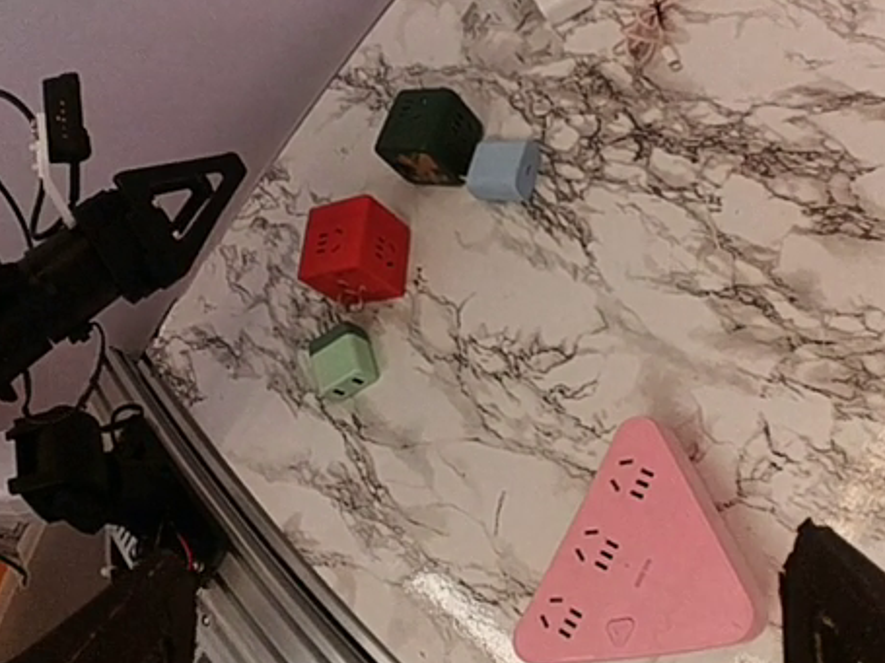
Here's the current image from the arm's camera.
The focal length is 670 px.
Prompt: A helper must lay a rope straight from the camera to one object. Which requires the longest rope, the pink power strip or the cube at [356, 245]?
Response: the cube

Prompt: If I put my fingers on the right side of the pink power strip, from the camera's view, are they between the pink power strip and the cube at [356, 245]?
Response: no

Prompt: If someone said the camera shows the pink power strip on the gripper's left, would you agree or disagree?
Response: disagree

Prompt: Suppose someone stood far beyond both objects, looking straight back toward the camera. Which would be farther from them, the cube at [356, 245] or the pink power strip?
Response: the pink power strip

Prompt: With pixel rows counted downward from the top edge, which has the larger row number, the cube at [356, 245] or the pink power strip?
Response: the pink power strip

